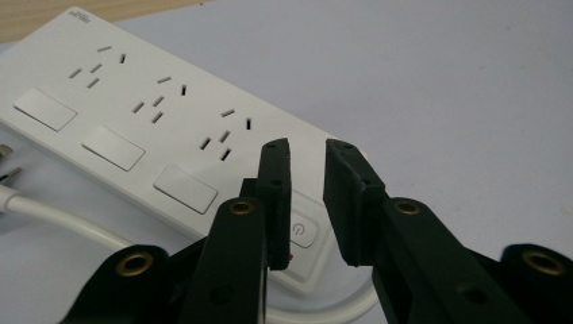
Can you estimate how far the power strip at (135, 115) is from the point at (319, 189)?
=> Estimated: 10.8 cm.
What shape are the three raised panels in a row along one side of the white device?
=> They are rectangular with slightly rounded corners.
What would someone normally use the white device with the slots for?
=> It is used to plug several electrical devices into one power source.
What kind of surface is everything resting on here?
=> A plain, pale greyish surface
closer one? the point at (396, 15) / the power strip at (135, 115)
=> The power strip at (135, 115), I think.
